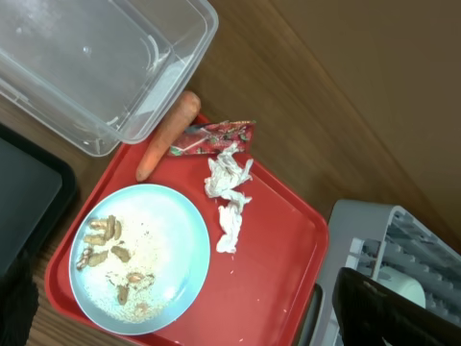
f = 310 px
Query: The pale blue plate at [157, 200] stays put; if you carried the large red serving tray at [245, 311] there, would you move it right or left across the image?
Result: left
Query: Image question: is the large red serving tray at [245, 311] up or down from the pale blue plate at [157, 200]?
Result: down
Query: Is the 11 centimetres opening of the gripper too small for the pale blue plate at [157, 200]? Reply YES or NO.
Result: YES
